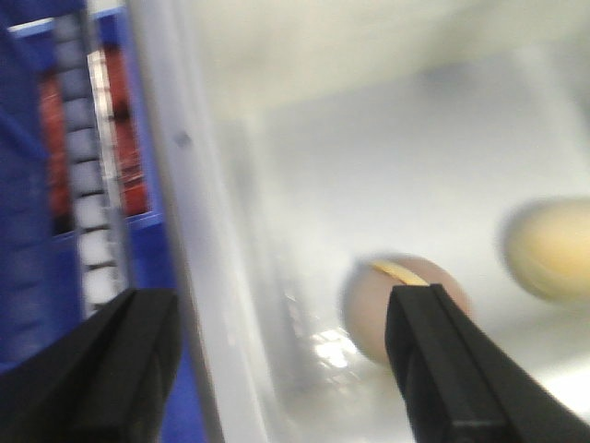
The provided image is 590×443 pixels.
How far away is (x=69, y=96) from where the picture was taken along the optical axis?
0.486 meters

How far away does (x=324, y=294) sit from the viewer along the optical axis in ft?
1.189

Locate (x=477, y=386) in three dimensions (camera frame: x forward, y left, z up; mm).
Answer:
(77, -32, -31)

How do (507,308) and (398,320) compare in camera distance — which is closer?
(398,320)

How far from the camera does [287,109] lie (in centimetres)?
43.4

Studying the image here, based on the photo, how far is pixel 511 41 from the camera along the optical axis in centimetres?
43.9

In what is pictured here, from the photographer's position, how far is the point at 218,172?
0.667 feet

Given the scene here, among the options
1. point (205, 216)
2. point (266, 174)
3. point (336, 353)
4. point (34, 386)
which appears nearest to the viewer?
point (34, 386)

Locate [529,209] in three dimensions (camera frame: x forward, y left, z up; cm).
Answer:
(39.8, -21.3, -0.6)

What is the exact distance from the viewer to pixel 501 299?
1.230 feet

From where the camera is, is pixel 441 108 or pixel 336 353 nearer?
pixel 336 353

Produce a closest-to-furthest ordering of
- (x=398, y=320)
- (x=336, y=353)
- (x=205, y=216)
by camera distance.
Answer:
(x=398, y=320)
(x=205, y=216)
(x=336, y=353)

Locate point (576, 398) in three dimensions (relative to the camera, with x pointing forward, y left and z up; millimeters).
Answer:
(188, -121, -80)

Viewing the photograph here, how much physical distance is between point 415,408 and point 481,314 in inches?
12.47

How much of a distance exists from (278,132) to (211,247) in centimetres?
25.7

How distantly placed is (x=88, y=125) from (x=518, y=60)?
435 millimetres

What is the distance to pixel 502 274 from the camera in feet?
1.253

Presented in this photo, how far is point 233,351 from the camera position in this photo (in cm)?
17.3

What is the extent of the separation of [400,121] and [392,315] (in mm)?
351

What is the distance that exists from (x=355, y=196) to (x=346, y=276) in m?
0.075

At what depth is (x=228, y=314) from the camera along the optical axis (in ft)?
0.587

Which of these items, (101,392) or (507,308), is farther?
(507,308)

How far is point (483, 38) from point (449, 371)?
0.412m
